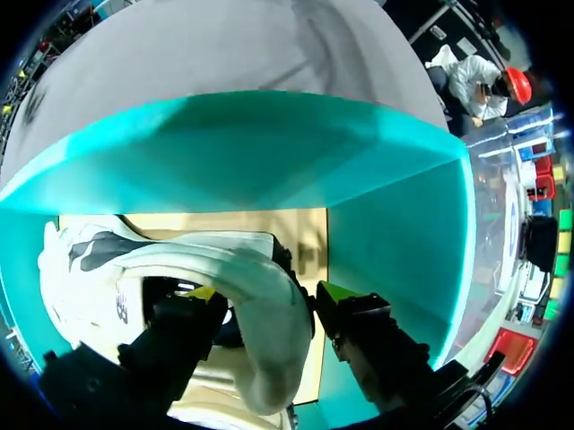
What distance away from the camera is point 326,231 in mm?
170

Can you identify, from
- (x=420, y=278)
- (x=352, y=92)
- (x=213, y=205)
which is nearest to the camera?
(x=420, y=278)

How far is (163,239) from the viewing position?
0.149 metres

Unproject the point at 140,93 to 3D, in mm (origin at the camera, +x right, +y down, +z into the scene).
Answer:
(-175, -151, 151)

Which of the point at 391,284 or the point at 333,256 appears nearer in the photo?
the point at 391,284

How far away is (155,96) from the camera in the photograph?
155 mm

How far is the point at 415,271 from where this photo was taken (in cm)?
6.5

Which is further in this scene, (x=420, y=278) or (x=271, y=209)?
(x=271, y=209)

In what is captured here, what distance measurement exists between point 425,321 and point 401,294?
21mm

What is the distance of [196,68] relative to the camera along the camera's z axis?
0.162m

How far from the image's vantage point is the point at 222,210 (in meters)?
0.149

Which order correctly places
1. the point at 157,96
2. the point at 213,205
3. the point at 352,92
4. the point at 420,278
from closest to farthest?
the point at 420,278
the point at 213,205
the point at 157,96
the point at 352,92

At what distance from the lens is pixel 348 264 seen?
0.131 meters

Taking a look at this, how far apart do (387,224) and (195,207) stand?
120 mm

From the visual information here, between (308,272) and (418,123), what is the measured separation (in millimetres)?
154

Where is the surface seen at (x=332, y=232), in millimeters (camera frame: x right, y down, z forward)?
(45, 16, 160)

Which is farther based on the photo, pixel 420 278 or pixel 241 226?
pixel 241 226

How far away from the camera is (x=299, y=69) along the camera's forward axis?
179mm

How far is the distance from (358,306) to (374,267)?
1.47 inches

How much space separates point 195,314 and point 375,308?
75mm

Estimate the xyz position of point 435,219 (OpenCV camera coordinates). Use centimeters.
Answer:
(5.9, 0.2, 5.5)

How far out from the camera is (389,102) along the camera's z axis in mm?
197

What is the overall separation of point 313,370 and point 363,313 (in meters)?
0.177
